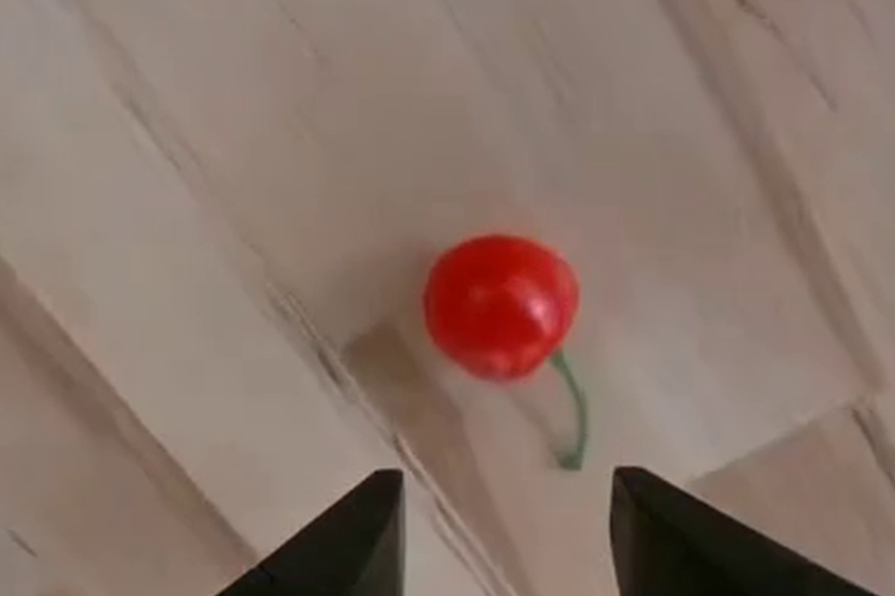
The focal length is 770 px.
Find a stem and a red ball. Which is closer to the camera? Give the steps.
Stem: pixel (568, 458), depth ~ 15.7 cm
Red ball: pixel (502, 286), depth ~ 12.4 cm
Comparison: 12.4 < 15.7
Closer to the camera: red ball
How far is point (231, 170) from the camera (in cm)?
13.7
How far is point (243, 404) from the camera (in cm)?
15.5
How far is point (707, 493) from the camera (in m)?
0.160
